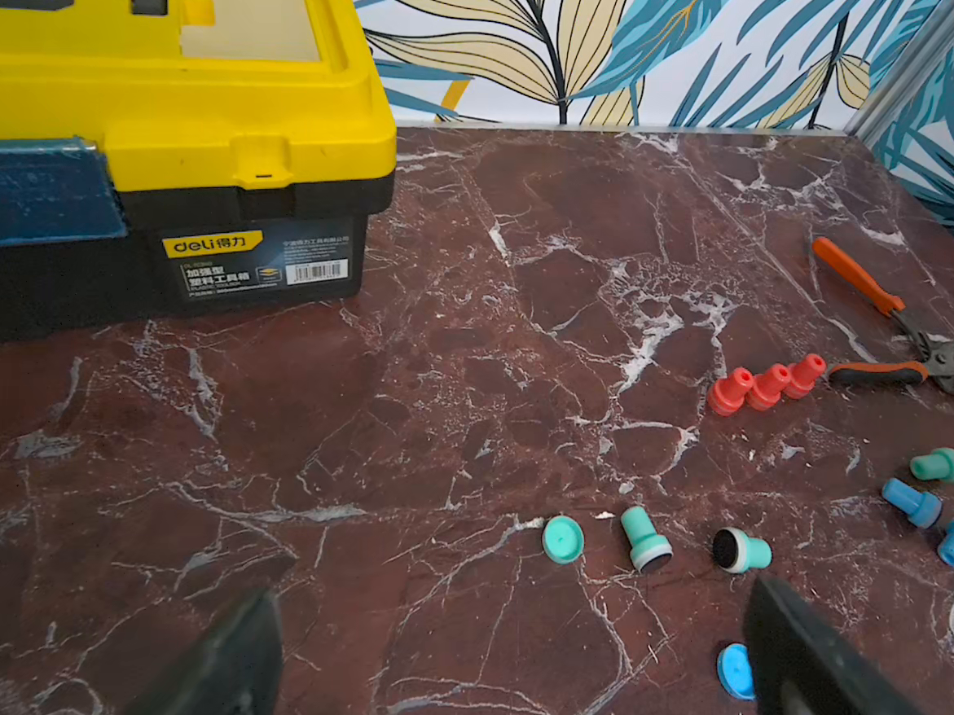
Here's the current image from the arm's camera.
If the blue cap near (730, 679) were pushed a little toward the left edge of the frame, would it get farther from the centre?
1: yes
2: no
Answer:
2
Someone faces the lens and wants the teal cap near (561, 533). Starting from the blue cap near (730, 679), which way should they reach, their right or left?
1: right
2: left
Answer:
1
